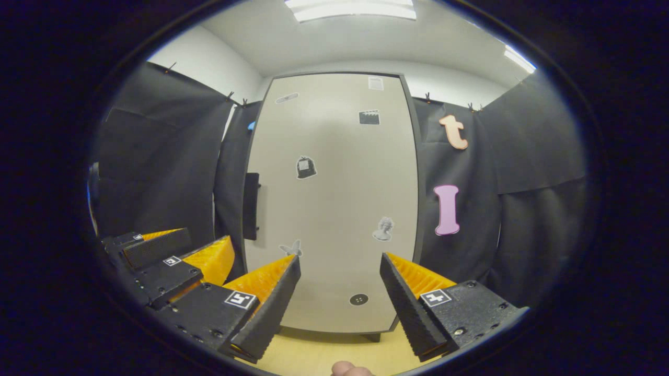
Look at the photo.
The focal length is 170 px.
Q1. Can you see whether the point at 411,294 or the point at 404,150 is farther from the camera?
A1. the point at 404,150

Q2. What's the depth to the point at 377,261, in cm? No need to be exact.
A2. roughly 24 centimetres

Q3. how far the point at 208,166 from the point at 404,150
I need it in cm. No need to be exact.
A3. roughly 102 centimetres

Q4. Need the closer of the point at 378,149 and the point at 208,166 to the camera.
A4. the point at 378,149

